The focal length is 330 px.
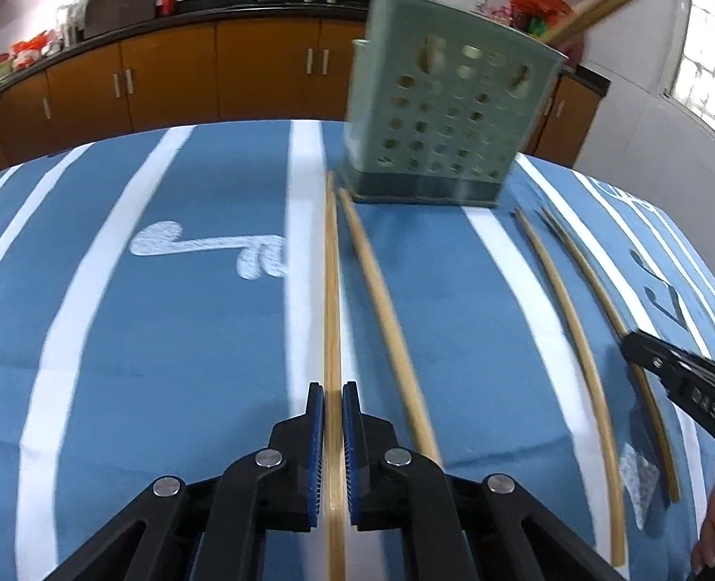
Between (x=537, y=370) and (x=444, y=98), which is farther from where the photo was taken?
(x=444, y=98)

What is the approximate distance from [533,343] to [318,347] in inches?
4.59

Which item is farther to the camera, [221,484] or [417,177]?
[417,177]

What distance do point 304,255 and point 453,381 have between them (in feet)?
0.333

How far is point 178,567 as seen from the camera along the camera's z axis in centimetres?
4.3

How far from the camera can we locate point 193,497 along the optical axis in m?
0.062

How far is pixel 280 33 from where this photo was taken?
911mm

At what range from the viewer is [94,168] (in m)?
0.223

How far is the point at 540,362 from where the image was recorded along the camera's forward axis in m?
0.156

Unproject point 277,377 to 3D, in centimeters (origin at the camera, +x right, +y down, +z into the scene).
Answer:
(-3.3, 3.6, 13.0)

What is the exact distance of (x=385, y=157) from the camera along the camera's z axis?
20.2 cm

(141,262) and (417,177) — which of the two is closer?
(141,262)

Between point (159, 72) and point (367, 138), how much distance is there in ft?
4.067

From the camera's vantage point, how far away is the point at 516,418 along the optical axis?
0.436 feet

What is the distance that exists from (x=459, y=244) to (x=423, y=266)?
0.039m

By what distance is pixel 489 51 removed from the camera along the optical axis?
0.147 m

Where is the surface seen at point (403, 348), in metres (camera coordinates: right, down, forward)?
(0.021, 0.026, 0.146)

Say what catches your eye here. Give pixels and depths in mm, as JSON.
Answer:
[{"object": "green holder", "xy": [447, 121], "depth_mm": 187}, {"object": "chopstick", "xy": [332, 304], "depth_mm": 155}]
